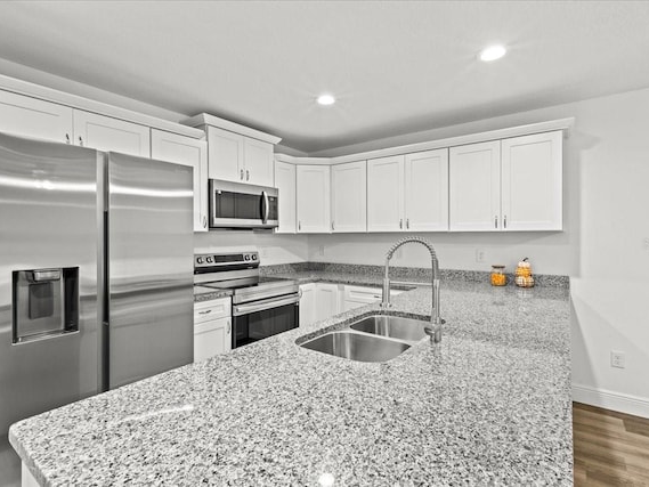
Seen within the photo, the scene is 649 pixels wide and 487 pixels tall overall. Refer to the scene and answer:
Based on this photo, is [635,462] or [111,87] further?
[111,87]

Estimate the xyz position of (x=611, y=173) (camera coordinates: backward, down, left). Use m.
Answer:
(-2.69, -0.55, -2.28)

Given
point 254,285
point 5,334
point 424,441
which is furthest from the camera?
point 254,285

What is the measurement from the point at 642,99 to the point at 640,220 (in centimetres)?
92

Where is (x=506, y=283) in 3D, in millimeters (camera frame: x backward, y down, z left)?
(-3037, 355, -1622)

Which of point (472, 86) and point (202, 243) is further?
point (202, 243)

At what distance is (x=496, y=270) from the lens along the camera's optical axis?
118 inches

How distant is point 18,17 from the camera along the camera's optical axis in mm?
1791

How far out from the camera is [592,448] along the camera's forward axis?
2.19 meters

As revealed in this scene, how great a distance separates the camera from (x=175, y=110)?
9.85ft

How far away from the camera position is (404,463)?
2.02 feet

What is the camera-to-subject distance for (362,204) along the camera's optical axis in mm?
3741

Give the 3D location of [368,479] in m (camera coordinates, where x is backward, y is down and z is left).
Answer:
(-0.58, 0.39, -0.07)

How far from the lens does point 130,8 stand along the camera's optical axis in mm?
1693

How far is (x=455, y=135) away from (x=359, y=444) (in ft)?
11.1

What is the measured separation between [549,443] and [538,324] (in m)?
1.08

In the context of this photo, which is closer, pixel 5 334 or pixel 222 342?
pixel 5 334

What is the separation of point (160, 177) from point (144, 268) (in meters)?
0.55

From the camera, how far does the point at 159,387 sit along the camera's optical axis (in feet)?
3.18

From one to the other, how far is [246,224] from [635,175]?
3.19m

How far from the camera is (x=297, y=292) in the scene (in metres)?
3.41

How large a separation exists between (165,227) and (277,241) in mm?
1980

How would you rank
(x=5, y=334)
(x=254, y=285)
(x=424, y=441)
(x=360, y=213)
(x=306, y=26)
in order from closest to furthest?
(x=424, y=441)
(x=5, y=334)
(x=306, y=26)
(x=254, y=285)
(x=360, y=213)
